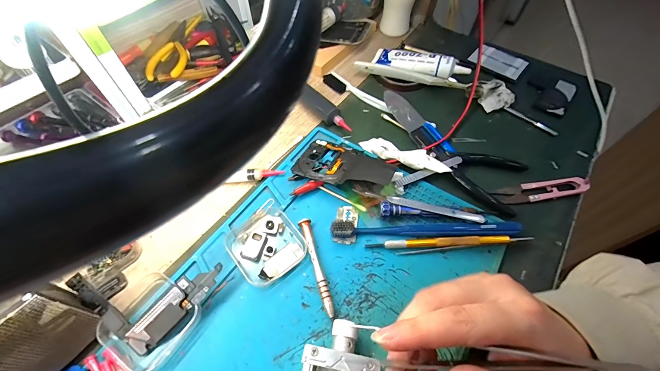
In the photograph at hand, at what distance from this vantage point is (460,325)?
0.157 m

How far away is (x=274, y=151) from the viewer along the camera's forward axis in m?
0.363

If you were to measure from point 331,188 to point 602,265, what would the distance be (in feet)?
0.839

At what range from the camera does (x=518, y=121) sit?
0.388m

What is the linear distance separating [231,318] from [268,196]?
0.406 feet

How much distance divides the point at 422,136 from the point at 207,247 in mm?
275

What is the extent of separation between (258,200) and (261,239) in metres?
0.052

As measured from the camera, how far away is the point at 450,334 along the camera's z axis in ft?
0.516

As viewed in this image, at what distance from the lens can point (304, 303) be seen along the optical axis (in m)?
0.263

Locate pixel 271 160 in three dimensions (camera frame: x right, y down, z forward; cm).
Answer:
(-7.1, -3.0, 35.7)

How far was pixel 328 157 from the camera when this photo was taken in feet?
1.141

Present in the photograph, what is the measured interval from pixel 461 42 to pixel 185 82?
424 mm

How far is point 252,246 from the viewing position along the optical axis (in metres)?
0.280

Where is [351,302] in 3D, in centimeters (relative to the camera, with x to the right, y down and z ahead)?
(2.0, 10.5, 26.4)

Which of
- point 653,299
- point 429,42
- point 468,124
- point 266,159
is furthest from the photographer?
point 429,42

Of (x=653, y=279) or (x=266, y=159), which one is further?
(x=266, y=159)

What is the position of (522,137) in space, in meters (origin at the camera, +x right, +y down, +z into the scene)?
(0.243, -0.061, 0.372)

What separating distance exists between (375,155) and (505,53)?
0.293m

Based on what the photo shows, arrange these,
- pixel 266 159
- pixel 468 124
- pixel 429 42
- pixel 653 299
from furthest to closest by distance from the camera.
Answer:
pixel 429 42, pixel 468 124, pixel 266 159, pixel 653 299

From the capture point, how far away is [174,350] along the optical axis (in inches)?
9.42

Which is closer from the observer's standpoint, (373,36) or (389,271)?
(389,271)

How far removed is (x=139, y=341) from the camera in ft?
0.765

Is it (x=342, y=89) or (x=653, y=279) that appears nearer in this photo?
(x=653, y=279)
